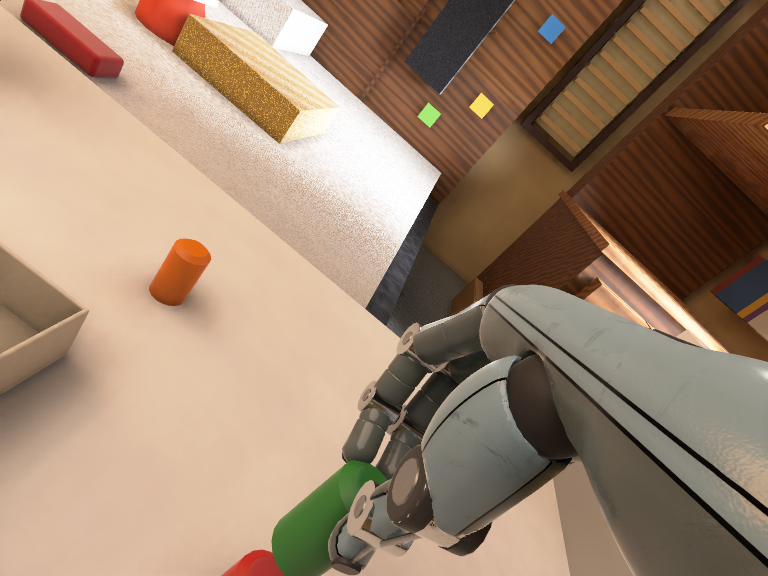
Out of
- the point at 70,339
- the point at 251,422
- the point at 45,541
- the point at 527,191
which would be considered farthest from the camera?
the point at 527,191

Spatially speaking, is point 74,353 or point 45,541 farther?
point 74,353

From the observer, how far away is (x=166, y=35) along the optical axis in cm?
129.9

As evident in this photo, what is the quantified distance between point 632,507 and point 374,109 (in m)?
2.857

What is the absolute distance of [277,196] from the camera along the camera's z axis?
1.084 meters

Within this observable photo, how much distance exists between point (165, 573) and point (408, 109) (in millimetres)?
2719

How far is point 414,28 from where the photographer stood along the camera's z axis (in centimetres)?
247.7

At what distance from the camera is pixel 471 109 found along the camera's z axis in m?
2.557

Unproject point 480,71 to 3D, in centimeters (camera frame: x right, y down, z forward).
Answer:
(54.9, -123.3, 251.1)

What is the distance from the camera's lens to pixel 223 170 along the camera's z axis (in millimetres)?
1001

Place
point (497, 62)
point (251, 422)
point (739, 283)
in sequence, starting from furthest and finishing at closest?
point (497, 62), point (739, 283), point (251, 422)

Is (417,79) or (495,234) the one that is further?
(495,234)

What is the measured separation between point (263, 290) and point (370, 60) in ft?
8.243

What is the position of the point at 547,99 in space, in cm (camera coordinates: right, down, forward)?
(97.8, -112.7, 263.7)

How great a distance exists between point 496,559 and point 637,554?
0.413 m

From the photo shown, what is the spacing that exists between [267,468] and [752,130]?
6.474 ft

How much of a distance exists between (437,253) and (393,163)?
124.4 centimetres

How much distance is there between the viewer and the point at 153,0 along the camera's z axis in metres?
1.253

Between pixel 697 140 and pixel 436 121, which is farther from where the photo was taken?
pixel 436 121

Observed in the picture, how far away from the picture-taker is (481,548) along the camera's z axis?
406mm

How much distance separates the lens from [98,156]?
1.439 feet

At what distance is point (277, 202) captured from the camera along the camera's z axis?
1.062 meters

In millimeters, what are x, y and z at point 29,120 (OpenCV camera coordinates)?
(-330, -156, 411)
